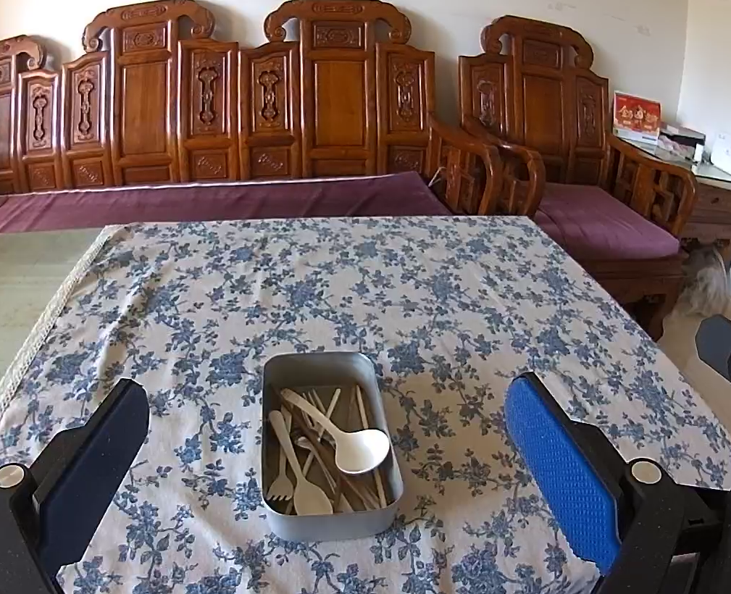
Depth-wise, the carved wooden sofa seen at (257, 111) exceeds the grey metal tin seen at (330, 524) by 1073 millimeters.
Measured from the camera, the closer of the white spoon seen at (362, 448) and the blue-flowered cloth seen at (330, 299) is the white spoon.
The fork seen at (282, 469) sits 422 millimeters from the camera.
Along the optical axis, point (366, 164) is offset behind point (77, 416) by 1098 millimeters.
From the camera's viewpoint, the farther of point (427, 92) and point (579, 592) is point (427, 92).
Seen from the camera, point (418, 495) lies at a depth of 414 millimeters.
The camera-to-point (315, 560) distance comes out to 348 millimeters.
